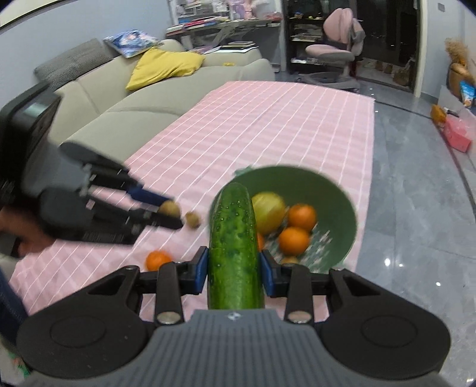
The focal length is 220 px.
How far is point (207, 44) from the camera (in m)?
1.66
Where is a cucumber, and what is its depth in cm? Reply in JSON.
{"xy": [235, 286], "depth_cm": 10.6}
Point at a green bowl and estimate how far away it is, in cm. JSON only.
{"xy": [334, 233], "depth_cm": 31.3}
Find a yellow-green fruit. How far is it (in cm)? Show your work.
Location: (268, 204)
Opposite edges: (266, 191), (273, 231)
Apparent span = √((273 - 266)² + (231 - 191)²) = 41 px
Actual span ≈ 6.1 cm
Distance = focal length × actual span / apparent span = 220 × 6.1 / 41 = 32.7 cm
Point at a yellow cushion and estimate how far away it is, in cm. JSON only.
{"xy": [157, 65], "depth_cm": 119.1}
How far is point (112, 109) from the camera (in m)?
1.01
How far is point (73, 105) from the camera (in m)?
0.94
